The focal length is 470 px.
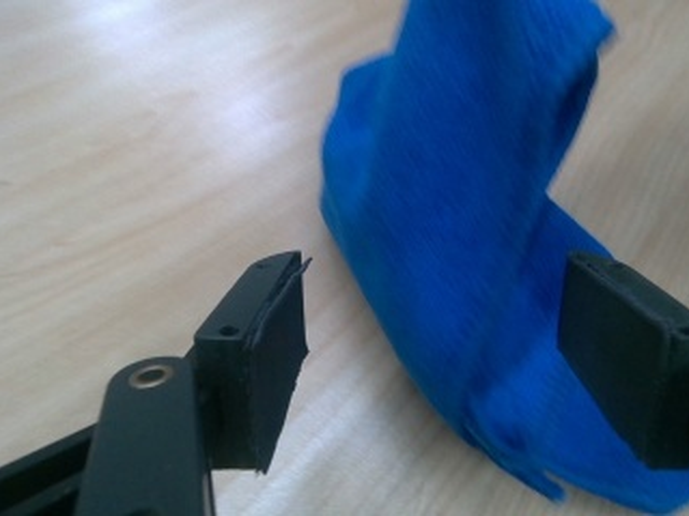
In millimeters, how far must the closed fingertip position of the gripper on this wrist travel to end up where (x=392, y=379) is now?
63

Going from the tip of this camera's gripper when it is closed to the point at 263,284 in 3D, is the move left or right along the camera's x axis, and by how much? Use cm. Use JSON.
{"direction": "left", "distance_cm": 3.4}

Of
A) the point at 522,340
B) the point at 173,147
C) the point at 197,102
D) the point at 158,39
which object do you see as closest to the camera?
the point at 522,340

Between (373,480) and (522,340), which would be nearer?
(373,480)

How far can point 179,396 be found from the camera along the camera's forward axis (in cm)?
6.5

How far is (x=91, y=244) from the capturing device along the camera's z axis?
201mm

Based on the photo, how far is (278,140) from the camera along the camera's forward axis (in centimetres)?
24.1

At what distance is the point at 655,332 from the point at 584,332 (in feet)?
0.07

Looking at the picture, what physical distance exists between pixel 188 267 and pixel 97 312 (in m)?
0.04

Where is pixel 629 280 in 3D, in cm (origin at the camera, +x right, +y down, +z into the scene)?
(5.2, 0.4, 8.1)

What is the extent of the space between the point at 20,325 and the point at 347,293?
119 millimetres

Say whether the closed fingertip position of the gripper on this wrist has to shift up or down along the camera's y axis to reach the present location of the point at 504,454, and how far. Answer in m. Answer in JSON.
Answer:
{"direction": "down", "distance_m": 0.054}

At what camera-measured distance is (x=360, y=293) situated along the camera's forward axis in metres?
0.18

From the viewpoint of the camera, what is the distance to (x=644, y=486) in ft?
0.43

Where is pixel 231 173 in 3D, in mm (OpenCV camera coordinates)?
(-53, -40, 227)

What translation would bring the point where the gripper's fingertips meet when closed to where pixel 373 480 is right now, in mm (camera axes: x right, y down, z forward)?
(-10, 62, 32)

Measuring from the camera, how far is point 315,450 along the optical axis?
150 millimetres

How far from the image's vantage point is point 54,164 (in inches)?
9.03

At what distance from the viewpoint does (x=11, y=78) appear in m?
0.27

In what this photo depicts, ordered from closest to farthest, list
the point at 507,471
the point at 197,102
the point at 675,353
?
the point at 675,353
the point at 507,471
the point at 197,102

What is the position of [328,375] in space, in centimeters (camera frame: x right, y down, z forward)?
(-0.5, 4.1, 16.5)

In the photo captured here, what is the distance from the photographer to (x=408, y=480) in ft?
0.47

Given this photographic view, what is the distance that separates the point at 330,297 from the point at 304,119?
11.4cm

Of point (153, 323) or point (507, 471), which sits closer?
point (507, 471)

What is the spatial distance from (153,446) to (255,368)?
1.9 cm

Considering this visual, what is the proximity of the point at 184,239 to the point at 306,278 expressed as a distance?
0.183 feet
